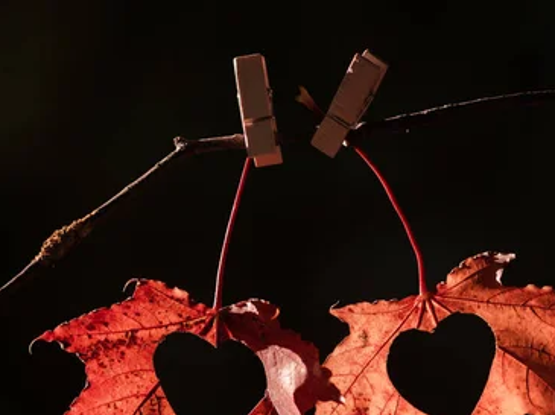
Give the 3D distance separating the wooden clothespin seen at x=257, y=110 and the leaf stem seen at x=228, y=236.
48 mm
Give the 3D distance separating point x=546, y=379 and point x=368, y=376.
59 mm
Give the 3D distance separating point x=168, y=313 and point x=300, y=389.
53 mm
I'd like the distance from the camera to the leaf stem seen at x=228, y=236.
411 mm
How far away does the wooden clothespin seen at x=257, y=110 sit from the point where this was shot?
382 mm
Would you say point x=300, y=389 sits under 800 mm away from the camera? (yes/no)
yes
